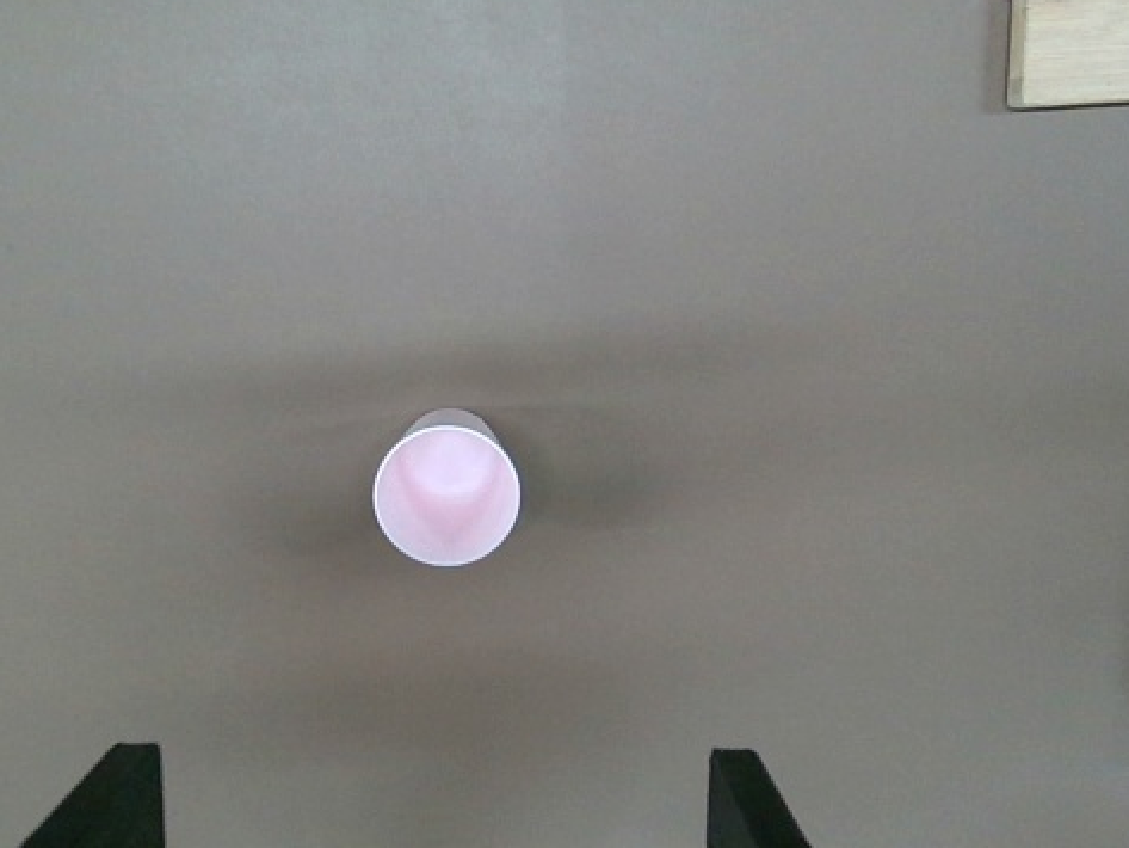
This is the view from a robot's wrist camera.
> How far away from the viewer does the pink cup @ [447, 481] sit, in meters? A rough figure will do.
Around 0.50 m
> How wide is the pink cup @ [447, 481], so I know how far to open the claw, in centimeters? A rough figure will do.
Around 8 cm
